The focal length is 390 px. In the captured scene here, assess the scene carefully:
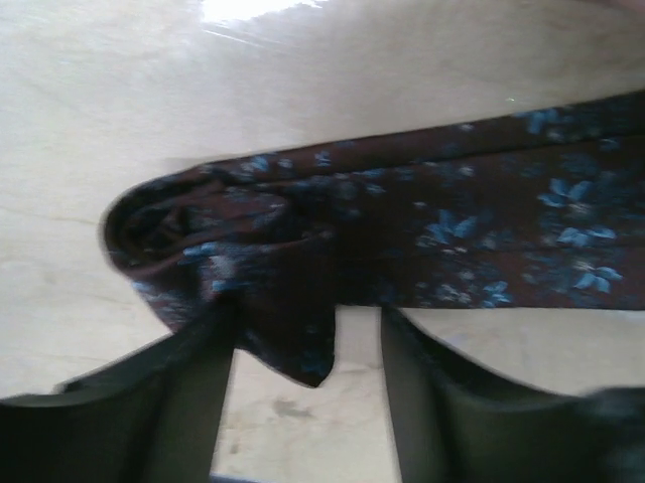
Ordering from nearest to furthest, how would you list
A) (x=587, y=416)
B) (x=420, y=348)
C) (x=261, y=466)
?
(x=587, y=416) → (x=420, y=348) → (x=261, y=466)

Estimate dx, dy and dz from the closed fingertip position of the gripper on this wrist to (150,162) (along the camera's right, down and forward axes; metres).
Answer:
(-0.063, -0.057, 0.009)

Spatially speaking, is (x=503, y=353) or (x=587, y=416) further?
(x=503, y=353)

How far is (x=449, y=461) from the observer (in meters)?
0.065

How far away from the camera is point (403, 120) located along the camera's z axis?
0.128 metres

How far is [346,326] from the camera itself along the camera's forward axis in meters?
0.175

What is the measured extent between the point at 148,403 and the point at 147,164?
0.112 m

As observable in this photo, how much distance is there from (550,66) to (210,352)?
0.419 ft

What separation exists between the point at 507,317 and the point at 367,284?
0.189ft

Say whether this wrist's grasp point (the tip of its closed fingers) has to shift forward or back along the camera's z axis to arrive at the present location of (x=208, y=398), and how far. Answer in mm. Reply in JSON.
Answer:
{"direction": "back", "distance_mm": 39}

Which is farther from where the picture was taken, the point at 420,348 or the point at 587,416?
the point at 420,348

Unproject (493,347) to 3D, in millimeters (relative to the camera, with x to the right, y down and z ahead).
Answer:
(69, 43, 163)

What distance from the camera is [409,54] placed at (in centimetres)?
11.9

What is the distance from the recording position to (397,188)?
132 mm

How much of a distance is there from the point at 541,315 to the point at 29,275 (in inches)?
9.72

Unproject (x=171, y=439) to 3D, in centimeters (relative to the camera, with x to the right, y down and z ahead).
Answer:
(-3.4, 4.2, 8.4)

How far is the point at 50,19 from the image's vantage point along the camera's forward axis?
0.138 m

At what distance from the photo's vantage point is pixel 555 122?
0.116 meters

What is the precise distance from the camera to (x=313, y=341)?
0.460 feet

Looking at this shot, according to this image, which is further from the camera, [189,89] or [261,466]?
[261,466]

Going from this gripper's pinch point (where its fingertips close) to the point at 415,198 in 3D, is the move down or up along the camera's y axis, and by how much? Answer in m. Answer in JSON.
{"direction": "up", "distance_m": 0.040}

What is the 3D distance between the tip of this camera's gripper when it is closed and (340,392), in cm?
7.1

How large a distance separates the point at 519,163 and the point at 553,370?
0.095 meters

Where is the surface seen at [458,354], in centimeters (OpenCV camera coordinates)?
(3.1, 2.6, 9.3)

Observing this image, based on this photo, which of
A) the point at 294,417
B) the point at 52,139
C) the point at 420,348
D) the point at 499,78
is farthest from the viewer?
the point at 294,417

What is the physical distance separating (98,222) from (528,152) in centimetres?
17.7

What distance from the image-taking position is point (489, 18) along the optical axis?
110 mm
